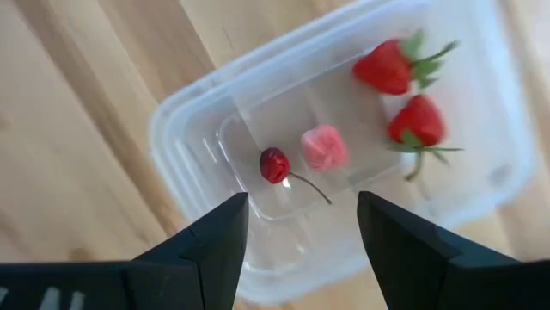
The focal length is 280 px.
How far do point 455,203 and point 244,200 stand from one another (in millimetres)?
176

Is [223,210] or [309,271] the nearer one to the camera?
[223,210]

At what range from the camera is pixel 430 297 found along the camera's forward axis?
0.062 meters

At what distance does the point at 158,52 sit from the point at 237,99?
0.054 m

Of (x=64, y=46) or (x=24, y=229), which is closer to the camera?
(x=64, y=46)

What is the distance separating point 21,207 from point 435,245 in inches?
9.32

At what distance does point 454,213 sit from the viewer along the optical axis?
20.3 cm

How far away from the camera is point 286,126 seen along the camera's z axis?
18.2cm

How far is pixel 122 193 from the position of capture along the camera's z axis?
184mm

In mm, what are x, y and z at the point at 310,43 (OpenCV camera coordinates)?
(20, -71, 172)

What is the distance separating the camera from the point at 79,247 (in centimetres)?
18.9

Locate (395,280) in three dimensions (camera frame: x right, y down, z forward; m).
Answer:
(0.033, 0.034, 0.078)

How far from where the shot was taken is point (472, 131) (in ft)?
0.627

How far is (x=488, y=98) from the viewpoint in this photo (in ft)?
0.614

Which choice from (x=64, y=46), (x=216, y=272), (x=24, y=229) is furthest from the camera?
(x=24, y=229)

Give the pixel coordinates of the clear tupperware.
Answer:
(207, 129)

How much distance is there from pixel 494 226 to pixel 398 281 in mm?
186

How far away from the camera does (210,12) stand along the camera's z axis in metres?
0.165

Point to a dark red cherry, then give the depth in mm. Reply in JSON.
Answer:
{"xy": [273, 164], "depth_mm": 173}
